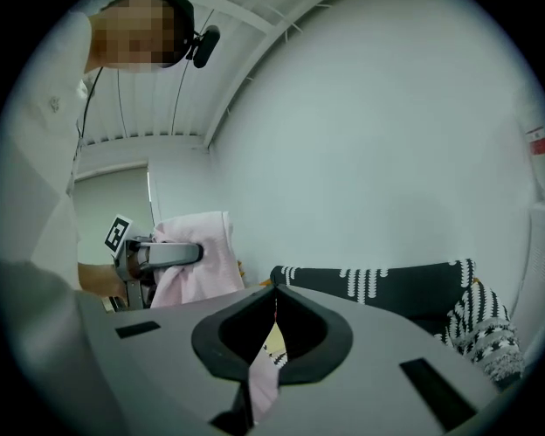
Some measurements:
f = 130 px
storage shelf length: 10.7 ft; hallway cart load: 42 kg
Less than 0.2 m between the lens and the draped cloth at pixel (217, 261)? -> yep
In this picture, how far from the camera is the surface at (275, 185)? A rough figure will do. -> about 1.2 m
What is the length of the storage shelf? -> 10.7 ft
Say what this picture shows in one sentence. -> A wide-angle view from a gripper shows a person holding another gripper with a pink cloth, with dark and patterned fabric nearby in a pale room.
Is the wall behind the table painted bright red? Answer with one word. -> No
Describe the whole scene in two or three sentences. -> A person in white with a blurred face stands on the left, and a gripper device near their arm holds a light pink cloth. Dark fabric with white markings and a black-and-white patterned fabric lie on the right. The black jaws of the camera's own gripper are in front, and the room has pale walls and a white ribbed ceiling.
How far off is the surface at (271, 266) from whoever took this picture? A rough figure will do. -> about 1.4 m
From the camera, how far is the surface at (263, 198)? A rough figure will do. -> about 1.3 m
